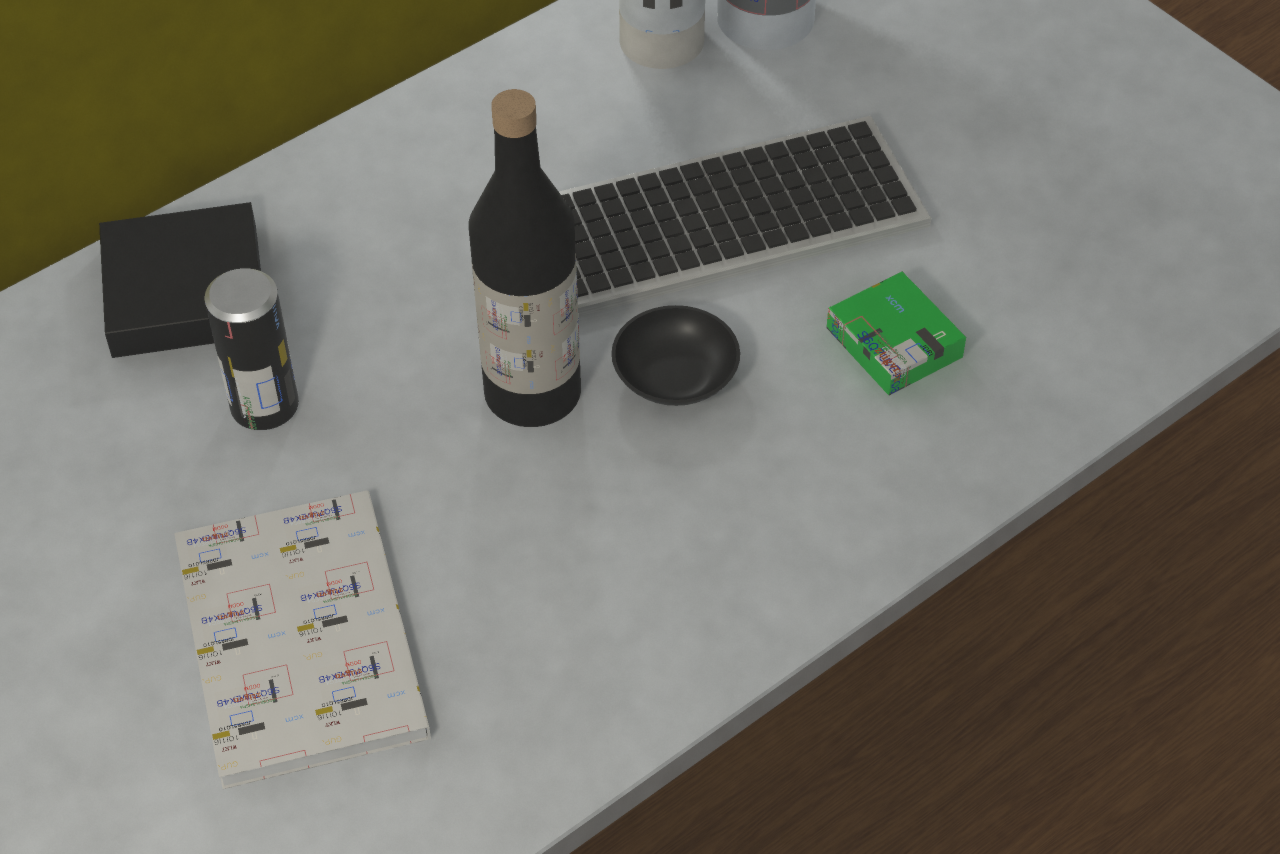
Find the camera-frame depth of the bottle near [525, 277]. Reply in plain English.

Around 5.2 ft.

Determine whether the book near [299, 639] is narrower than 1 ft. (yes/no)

yes

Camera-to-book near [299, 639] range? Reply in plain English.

It's roughly 5.2 ft from the lens.

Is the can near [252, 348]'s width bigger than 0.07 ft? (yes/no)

yes

